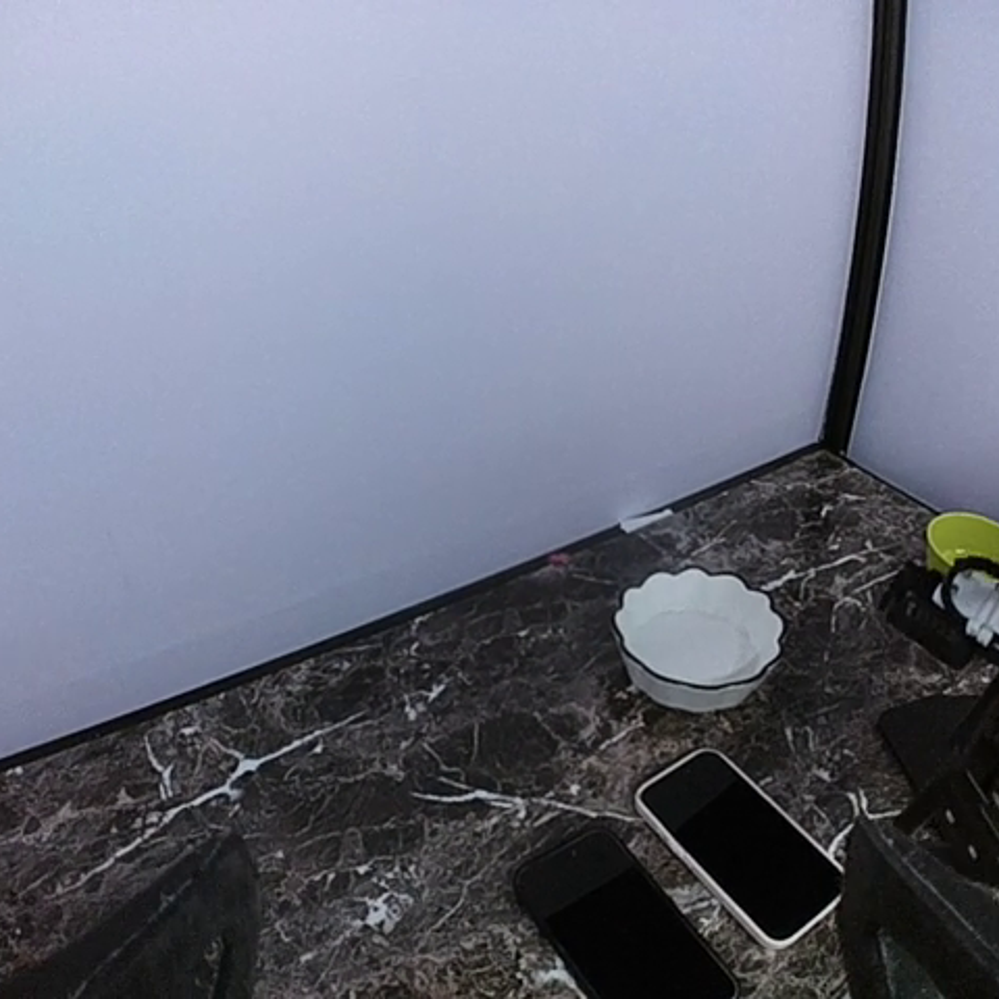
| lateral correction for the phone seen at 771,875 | right |
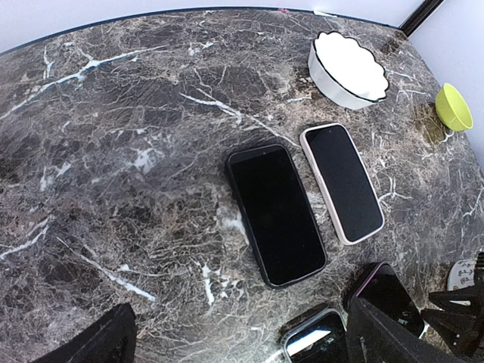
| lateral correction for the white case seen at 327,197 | right |
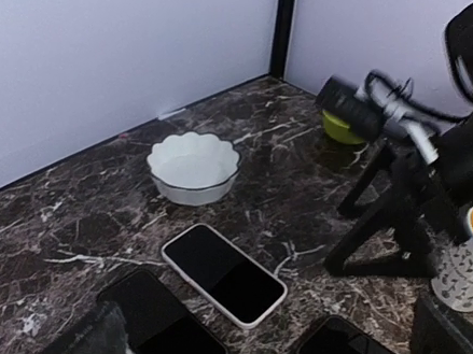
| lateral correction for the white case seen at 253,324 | left |
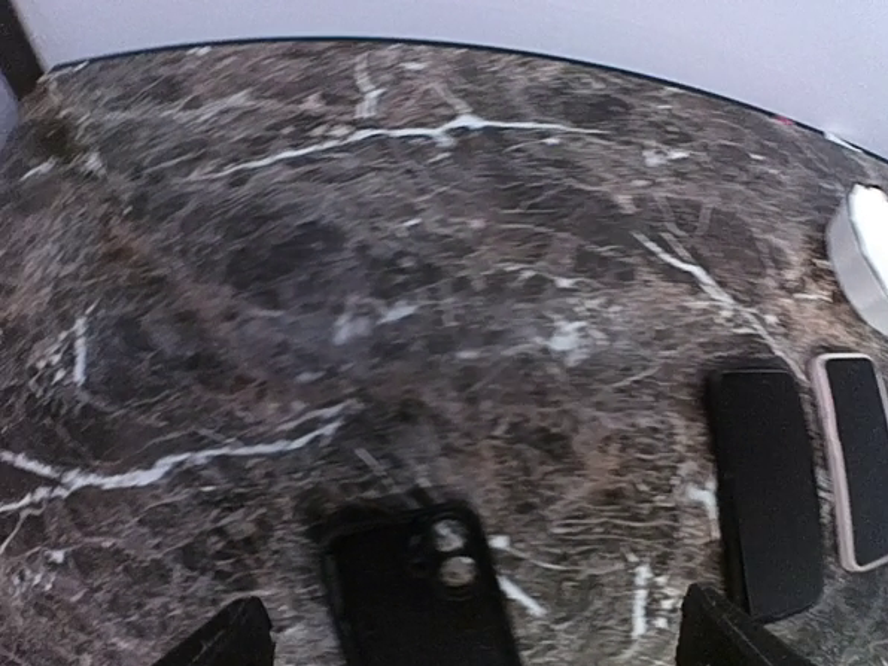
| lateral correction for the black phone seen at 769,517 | right |
